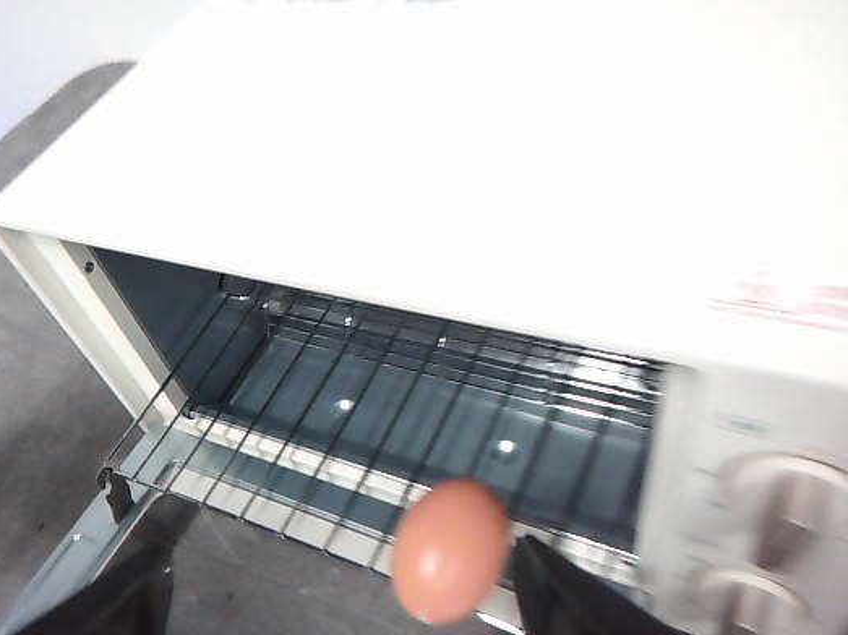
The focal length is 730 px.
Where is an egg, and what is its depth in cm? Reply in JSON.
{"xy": [451, 553], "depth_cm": 29.3}
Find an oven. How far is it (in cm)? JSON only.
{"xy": [492, 180], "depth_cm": 25.3}
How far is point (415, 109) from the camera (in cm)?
29.3
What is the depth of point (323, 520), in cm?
39.7
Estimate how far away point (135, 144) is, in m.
0.329
